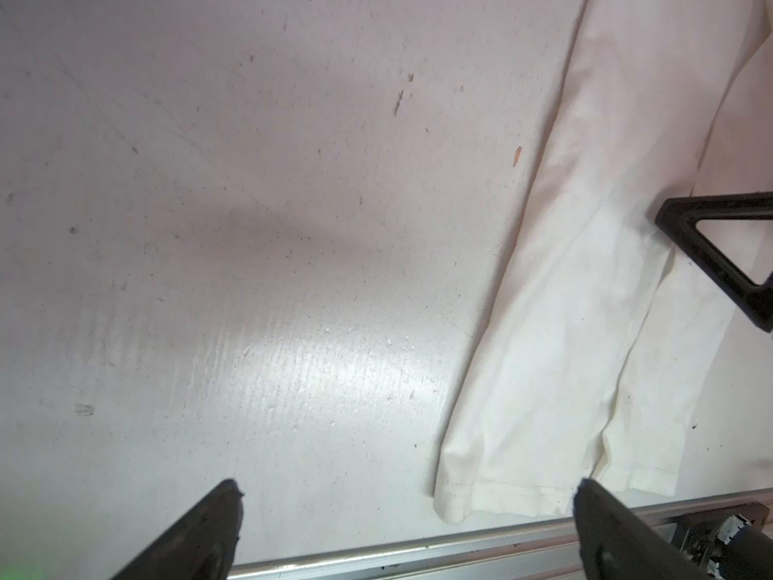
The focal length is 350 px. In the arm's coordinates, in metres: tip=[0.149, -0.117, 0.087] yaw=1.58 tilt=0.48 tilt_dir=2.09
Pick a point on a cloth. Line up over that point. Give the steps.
Cloth: pixel (658, 59)
Spot straight below the gripper: (333, 380)
Error right in the picture ≈ 0.197 m
Error up in the picture ≈ 0.155 m
Picture right, in the arm's axes = (cos(yaw), sin(yaw)) = (cos(1.58), sin(1.58)) = (-0.009, 1.000)
Picture up, in the arm's axes = (-sin(yaw), cos(yaw)) = (-1.000, -0.009)
Move = error right × picture right + error up × picture up = 0.197 × (-0.009, 1.000) + 0.155 × (-1.000, -0.009) = (-0.157, 0.196) m
Goal = tip + move = (0.149, -0.117) + (-0.157, 0.196) = (-0.008, 0.079) m
Distance to move = √((-0.157)² + 0.196²) = 0.251 m
Already lined up (within 0.02 m)? 0.251 ≥ 0.02, so no
